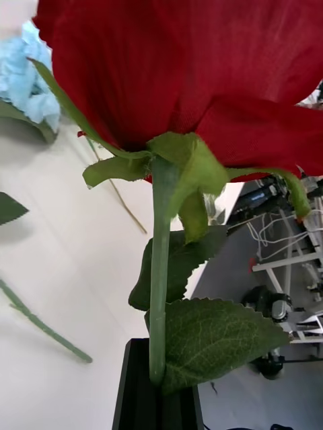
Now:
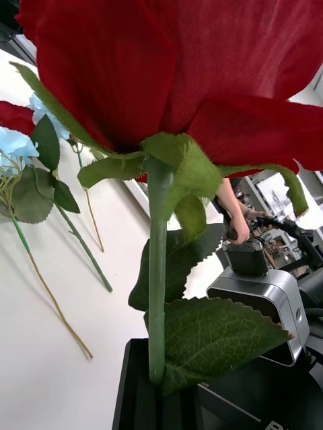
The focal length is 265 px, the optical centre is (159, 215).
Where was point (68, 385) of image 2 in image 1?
[133, 250]
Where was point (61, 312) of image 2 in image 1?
[121, 200]
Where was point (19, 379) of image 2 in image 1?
[102, 242]
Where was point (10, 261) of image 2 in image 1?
[80, 157]
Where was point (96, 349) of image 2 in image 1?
[148, 228]
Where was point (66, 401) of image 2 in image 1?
[133, 259]
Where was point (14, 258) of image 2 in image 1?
[82, 155]
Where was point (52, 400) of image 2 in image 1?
[124, 257]
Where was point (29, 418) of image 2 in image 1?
[113, 265]
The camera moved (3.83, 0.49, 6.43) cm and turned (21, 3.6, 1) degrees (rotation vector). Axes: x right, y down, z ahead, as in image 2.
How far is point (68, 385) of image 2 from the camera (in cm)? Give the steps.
In image 1: (133, 250)
Lens distortion: too large to triangulate
Depth ~ 28.6 cm
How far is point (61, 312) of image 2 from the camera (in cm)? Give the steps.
In image 1: (121, 200)
Lens distortion: small
Corrected for the turn = (121, 200) rotated by (-21, -3.6, -1) degrees = (102, 301)
Disparity in x = 102 - 61 = 41 px
Pixels from centre = 102 - 159 = -57 px
Depth = (focal length * move right - pixels from centre * move ahead) / disparity = (265 * 3.83 - (-57) * 6.43) / 41 = (1014.95 - (-366.51)) / 41 = 1381.46 / 41 = 33.7 cm
